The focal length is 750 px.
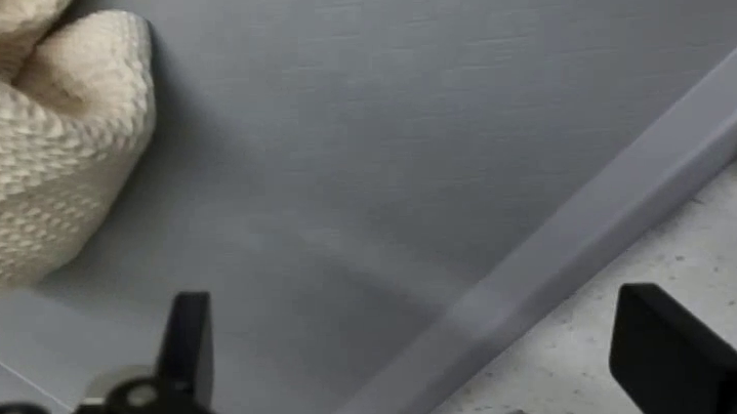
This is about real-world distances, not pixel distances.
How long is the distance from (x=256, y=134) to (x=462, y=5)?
0.085m

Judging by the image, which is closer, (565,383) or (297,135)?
(297,135)

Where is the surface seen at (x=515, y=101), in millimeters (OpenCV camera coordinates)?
(49, -36, 266)

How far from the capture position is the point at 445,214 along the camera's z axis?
285 mm

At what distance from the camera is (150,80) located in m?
0.246

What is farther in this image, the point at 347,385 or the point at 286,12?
the point at 347,385

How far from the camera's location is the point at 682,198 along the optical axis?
10.21 inches

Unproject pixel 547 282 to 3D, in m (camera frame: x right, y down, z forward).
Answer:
(0.063, 0.027, 0.277)

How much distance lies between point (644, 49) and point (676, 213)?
6.2 cm

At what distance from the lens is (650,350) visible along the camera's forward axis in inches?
6.01

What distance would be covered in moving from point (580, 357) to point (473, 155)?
9.8cm

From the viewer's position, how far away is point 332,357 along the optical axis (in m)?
0.317

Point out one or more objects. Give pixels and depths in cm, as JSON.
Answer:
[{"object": "grey tray", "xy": [431, 57], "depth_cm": 26.1}]

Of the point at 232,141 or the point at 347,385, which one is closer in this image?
the point at 232,141

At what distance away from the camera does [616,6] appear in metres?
0.251

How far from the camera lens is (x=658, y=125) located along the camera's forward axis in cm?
26.5

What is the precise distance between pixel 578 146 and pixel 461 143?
0.129 feet

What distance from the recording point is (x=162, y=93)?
272mm
